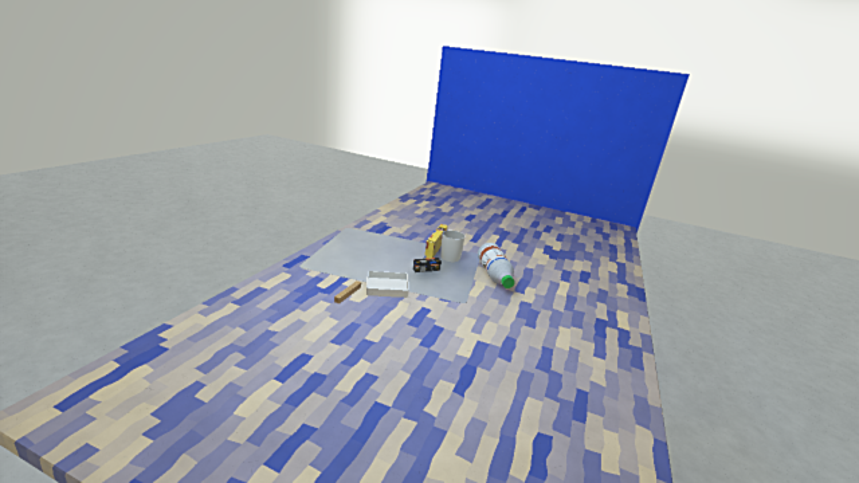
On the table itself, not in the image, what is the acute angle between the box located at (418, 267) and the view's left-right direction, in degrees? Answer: 22 deg
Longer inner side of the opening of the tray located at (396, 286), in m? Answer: 0.093 m
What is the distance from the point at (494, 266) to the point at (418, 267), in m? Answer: 0.192 m
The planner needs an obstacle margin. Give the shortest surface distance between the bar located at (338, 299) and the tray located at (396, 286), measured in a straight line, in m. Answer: 0.013 m
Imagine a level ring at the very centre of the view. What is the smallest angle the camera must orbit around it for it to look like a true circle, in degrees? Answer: 67 deg
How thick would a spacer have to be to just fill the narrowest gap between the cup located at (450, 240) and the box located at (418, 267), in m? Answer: 0.048 m
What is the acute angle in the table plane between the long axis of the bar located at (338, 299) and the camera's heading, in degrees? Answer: 21 deg
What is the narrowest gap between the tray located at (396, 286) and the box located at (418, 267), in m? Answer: 0.049 m
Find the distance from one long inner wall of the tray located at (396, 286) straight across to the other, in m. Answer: 0.080 m
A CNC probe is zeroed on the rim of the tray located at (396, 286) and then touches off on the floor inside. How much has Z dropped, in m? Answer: 0.017 m
